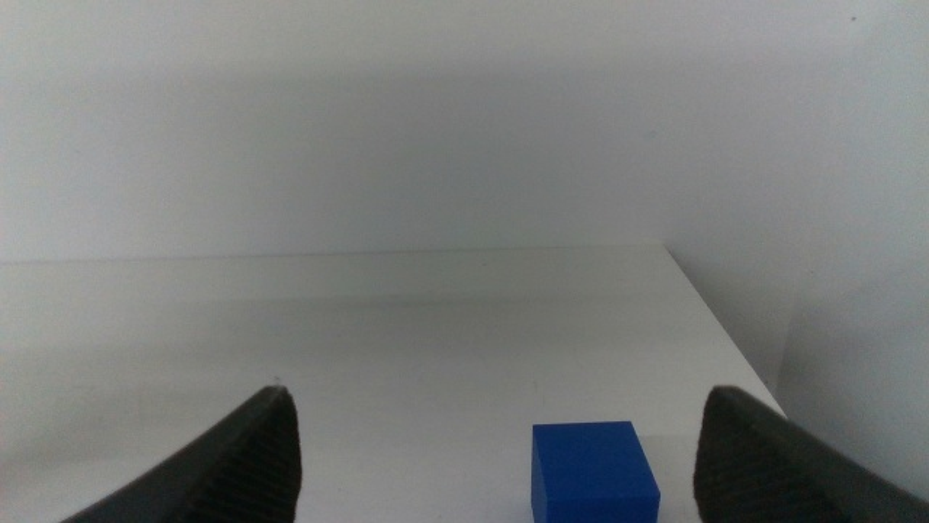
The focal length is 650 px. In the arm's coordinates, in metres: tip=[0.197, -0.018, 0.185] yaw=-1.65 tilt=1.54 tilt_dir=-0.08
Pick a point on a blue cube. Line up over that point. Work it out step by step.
Blue cube: pixel (592, 468)
Going straight down, the gripper lands: below the image
Gap right in the image ≈ 0.051 m
Gap up in the image ≈ 0.156 m
Image right, in the arm's axes = (cos(yaw), sin(yaw)) = (cos(-1.65), sin(-1.65)) = (-0.079, -0.997)
Image up, in the arm's axes = (-sin(yaw), cos(yaw)) = (0.997, -0.079)
Move = gap right × image right + gap up × image up = 0.051 × (-0.079, -0.997) + 0.156 × (0.997, -0.079) = (0.152, -0.063) m
New position = tip + move = (0.197, -0.018) + (0.152, -0.063) = (0.349, -0.081) m
Distance to move = √(0.152² + (-0.063)²) = 0.165 m
Already lined up (within 0.02 m)? 0.165 ≥ 0.02, so no
